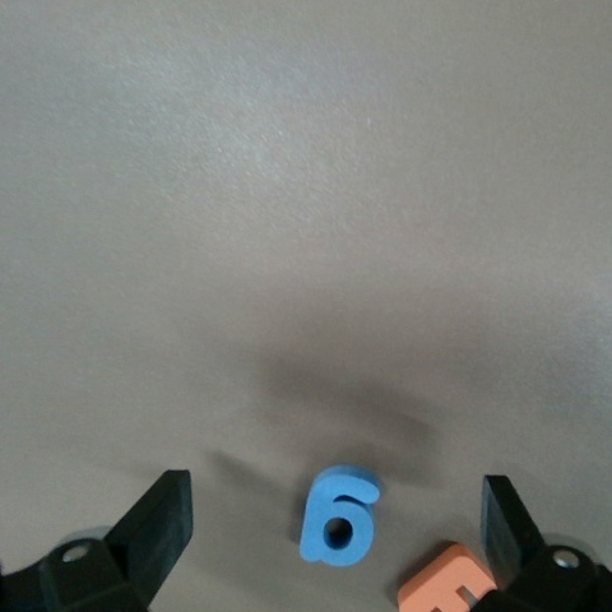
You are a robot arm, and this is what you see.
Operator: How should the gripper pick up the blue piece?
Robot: It should center its jaws on either side of the piece and close them gently.
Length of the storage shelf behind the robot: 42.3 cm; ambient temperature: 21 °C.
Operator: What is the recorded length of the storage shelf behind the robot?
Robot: 42.3 cm
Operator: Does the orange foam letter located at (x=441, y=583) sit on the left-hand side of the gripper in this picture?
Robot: nope
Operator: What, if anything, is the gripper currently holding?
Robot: The gripper does not appear to be holding anything, as its jaws are open and apart.
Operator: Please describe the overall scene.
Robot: Two black gripper jaws extend into view from the lower corners above a plain greyish surface. A blue piece shaped like the digit six lies between them, and an orange piece is partly visible near the right jaw. The rest of the surface is empty apart from soft shadows and reflections.
